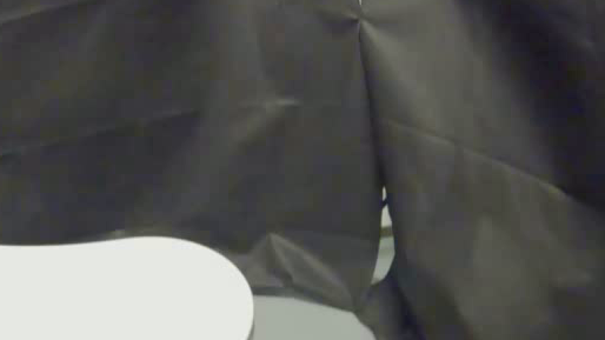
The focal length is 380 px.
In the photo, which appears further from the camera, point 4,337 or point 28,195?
point 28,195

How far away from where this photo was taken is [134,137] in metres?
0.92

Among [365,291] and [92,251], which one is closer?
[92,251]

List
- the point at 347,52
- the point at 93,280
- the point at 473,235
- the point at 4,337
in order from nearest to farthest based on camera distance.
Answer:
the point at 4,337
the point at 93,280
the point at 473,235
the point at 347,52

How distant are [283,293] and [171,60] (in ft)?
2.58

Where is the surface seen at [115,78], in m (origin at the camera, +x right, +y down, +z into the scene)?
(-0.443, -0.276, 0.839)

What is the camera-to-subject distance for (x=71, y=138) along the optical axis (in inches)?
33.41

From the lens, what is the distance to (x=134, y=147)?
927mm

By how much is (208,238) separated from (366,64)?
70.5 centimetres

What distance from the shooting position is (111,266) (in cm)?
44.7

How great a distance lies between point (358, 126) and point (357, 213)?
0.853 ft

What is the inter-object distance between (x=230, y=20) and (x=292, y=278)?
32.07 inches

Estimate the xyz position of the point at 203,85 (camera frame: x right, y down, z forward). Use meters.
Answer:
(-0.240, -0.251, 0.925)

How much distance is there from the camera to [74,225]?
943mm

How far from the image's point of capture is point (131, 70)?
847mm

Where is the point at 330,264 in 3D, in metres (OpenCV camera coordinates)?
(0.088, 0.292, 1.033)

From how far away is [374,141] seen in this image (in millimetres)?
884

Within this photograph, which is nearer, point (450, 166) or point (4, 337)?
point (4, 337)

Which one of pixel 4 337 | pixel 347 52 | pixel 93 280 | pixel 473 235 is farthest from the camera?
pixel 347 52

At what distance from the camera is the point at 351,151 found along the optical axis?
931mm

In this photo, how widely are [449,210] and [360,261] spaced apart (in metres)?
0.42

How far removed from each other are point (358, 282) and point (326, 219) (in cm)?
21.8

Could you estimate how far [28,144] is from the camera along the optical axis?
0.81m
